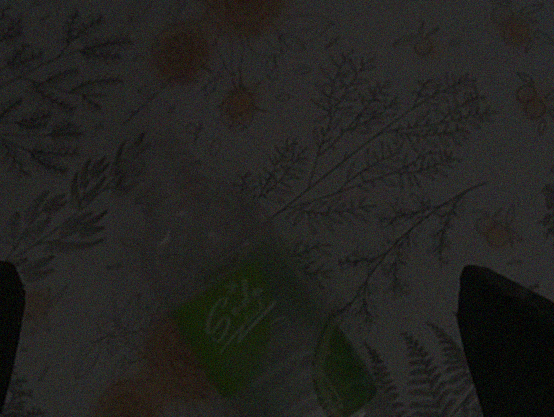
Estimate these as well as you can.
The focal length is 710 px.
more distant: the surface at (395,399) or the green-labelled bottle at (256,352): The surface at (395,399)
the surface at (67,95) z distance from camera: 337mm
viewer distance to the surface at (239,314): 278mm
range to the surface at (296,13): 336mm
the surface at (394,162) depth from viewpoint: 336mm
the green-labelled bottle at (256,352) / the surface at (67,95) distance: 157mm
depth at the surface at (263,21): 337mm
